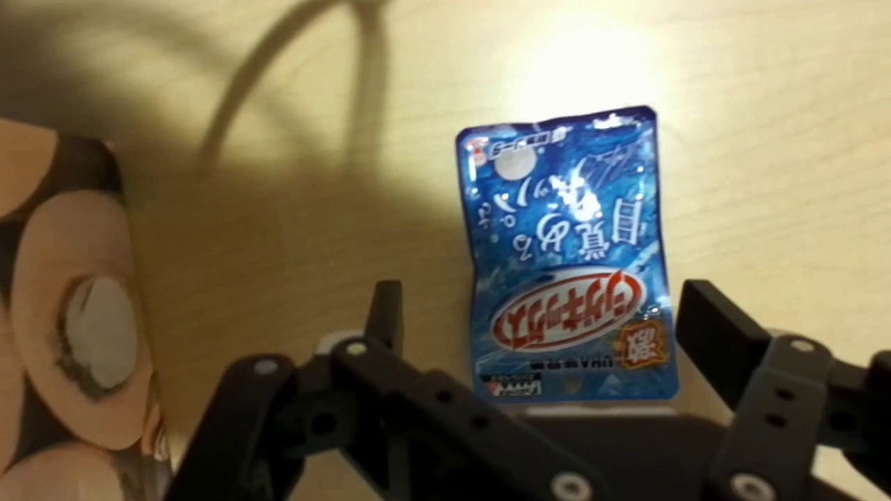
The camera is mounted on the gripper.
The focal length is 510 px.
Operator: Find the distance between the blue packet at <571, 308> and the camera. Report lengths in millimeters.
Robot: 214
Operator: Guess the length of the blue packet at <571, 308>. Report lengths in millimeters.
Robot: 120
Operator: Check whether the blue packet at <571, 308> measures more than 200 mm from side to side. Answer yes or no.
Robot: no
